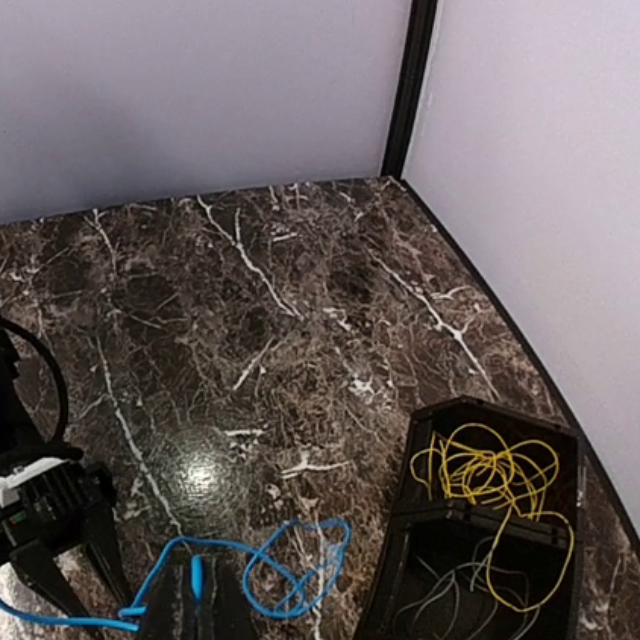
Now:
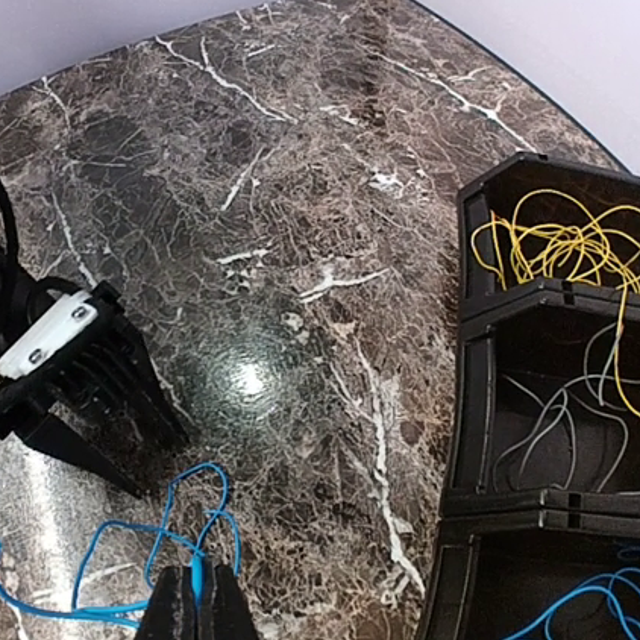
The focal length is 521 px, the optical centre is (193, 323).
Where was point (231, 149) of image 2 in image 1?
[247, 334]
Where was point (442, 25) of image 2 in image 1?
[438, 236]
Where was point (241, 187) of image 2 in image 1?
[251, 372]
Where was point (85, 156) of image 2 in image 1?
[127, 309]
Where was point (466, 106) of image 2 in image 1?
[439, 325]
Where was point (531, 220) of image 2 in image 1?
[462, 443]
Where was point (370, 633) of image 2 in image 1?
out of view
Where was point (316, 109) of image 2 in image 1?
[320, 310]
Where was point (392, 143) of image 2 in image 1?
[373, 353]
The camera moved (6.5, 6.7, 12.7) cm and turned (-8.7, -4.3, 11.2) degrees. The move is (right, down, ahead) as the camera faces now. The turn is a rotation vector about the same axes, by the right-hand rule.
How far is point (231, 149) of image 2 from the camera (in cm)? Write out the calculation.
In image 1: (247, 334)
Lens distortion: too large to triangulate
Estimated depth ≈ 46.6 cm
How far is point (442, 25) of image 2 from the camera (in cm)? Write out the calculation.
In image 1: (438, 236)
Lens distortion: too large to triangulate
Estimated depth ≈ 53.7 cm
